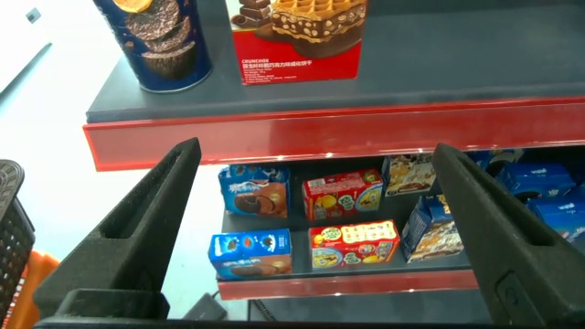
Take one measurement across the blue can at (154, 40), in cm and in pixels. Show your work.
Actual span: about 6.1 cm
Endpoints: (121, 49), (199, 29)
Span in pixels = sqrt((199 - 121)^2 + (49 - 29)^2) = 81 px
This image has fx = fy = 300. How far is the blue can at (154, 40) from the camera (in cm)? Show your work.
Distance from the camera = focal length * actual span / span in pixels = 300 * 6.1 / 81 = 22.6 cm
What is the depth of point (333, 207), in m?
0.600
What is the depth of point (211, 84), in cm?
25.6
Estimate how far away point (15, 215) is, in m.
0.293
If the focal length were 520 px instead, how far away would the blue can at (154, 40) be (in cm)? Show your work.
Distance from the camera = focal length * actual span / span in pixels = 520 * 6.1 / 81 = 39.2 cm
